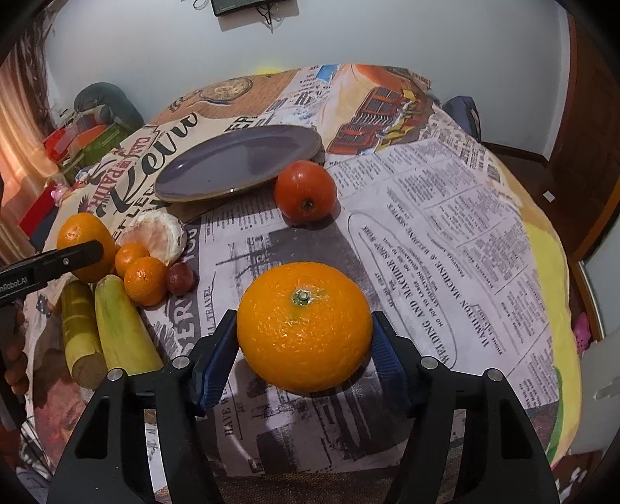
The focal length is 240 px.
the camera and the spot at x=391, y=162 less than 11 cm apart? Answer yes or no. No.
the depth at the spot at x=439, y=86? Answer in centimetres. Close to 93.2 cm.
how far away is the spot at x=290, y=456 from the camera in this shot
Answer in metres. Its depth is about 0.087 m.
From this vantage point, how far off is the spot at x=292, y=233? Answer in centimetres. Close to 18.0 cm.
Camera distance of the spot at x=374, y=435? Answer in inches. Roughly 3.5 in.
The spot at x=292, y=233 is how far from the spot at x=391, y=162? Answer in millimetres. approx 127 mm
